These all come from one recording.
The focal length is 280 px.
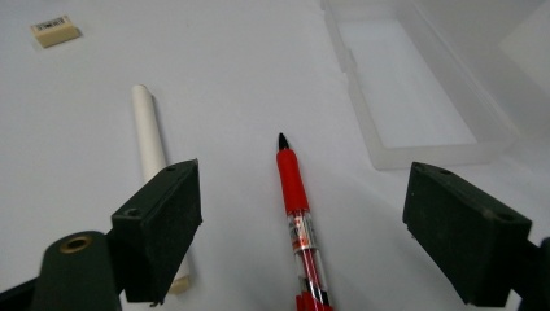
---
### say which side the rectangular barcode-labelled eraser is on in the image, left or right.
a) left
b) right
a

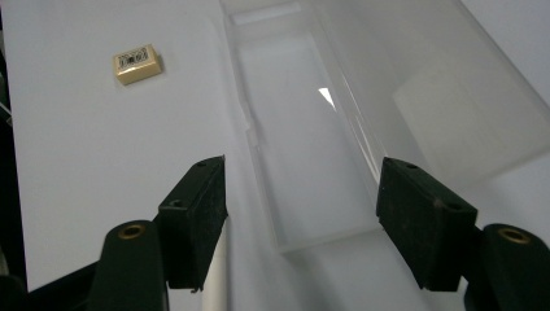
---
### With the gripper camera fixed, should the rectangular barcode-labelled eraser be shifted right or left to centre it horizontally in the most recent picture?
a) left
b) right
b

